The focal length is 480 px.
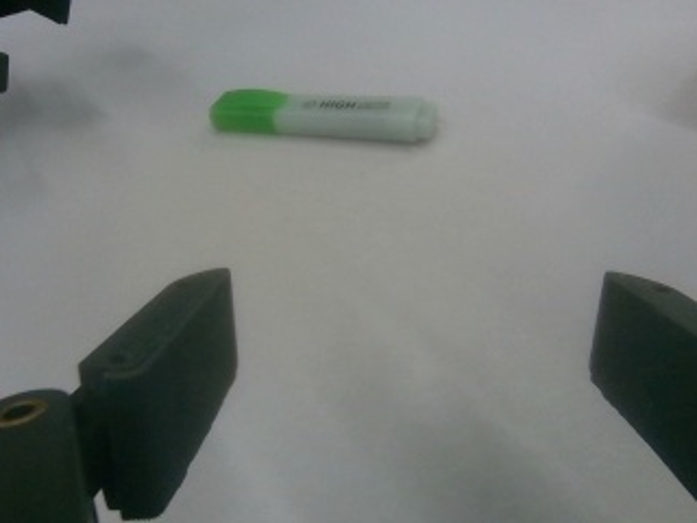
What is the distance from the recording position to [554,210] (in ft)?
0.627

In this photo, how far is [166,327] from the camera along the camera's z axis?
0.074 meters

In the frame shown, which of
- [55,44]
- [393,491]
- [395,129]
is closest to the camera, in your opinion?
[393,491]

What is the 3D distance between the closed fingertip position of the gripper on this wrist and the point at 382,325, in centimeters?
5.9

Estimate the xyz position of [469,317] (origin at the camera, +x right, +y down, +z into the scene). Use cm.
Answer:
(4.3, 1.9, 16.5)

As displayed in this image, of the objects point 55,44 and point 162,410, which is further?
point 55,44

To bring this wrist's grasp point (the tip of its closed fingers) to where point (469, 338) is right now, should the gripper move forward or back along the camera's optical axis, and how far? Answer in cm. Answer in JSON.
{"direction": "forward", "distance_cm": 4.7}

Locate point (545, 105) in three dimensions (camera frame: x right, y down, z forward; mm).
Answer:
(102, -81, 240)

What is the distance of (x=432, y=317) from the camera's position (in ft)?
0.548

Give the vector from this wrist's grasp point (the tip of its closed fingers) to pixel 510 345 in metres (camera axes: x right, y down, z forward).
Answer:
(0.040, 0.021, 0.043)

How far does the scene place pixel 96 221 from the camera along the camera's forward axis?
22.9 cm

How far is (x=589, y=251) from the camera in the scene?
0.175 m

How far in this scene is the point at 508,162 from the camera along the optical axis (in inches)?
8.45

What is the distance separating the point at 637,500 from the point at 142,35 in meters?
0.417

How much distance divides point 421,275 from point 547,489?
8.3cm

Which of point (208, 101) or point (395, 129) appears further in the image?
point (208, 101)

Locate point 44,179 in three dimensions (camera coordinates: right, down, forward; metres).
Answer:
(-0.161, -0.043, 0.257)

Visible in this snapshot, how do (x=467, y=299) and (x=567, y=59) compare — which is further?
(x=567, y=59)

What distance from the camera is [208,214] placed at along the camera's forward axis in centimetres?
22.1

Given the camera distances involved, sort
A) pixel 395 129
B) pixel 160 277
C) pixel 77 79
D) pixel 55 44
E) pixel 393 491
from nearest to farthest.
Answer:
1. pixel 393 491
2. pixel 160 277
3. pixel 395 129
4. pixel 77 79
5. pixel 55 44

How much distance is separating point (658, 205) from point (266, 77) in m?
0.231

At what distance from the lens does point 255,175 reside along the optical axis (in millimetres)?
235

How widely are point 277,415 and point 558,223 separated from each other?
129 millimetres

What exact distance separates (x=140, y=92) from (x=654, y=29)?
1.056 feet

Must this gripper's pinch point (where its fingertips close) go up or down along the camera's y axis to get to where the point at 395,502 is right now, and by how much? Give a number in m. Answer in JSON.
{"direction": "down", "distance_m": 0.060}

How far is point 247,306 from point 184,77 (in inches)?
8.04

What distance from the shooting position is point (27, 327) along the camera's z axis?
0.626 ft
